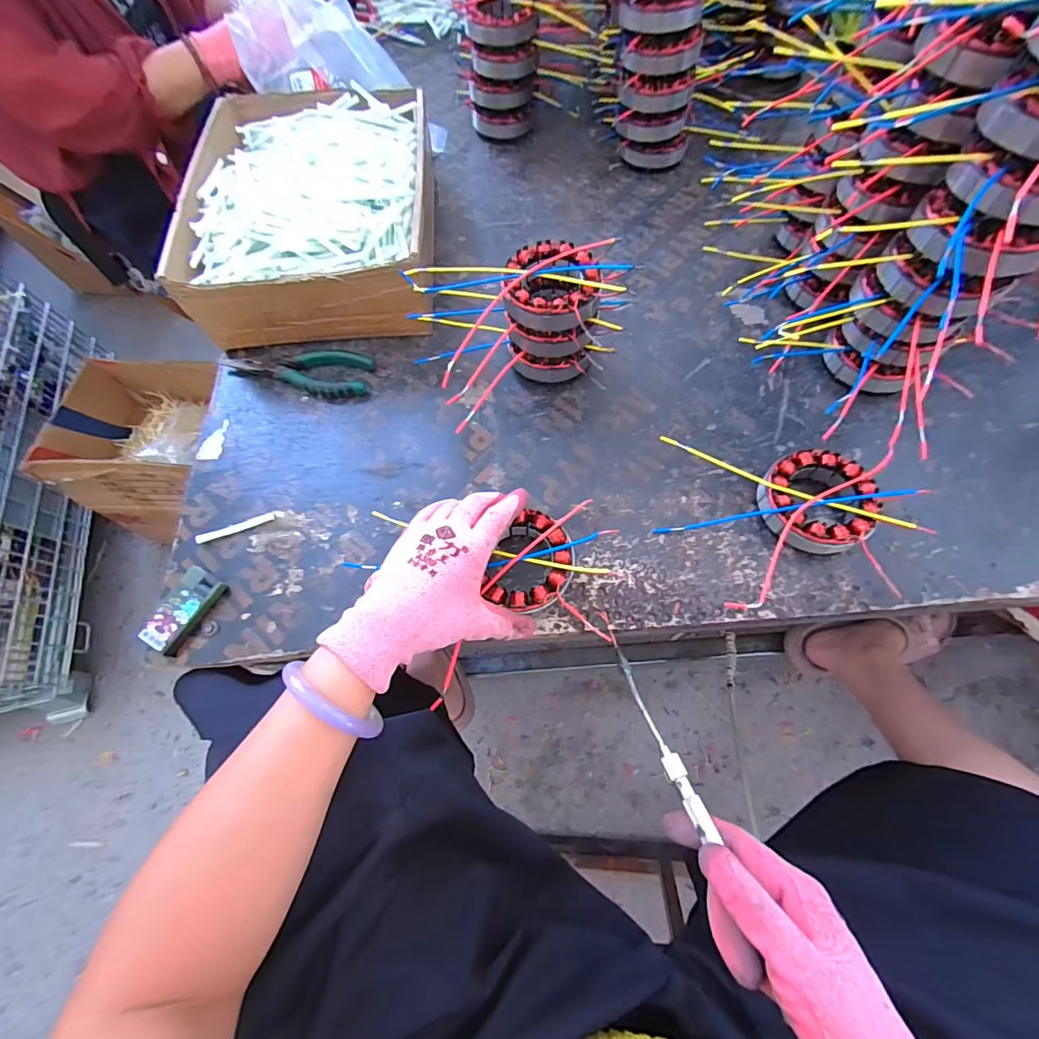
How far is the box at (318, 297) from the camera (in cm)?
51.6
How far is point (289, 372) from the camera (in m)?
0.471
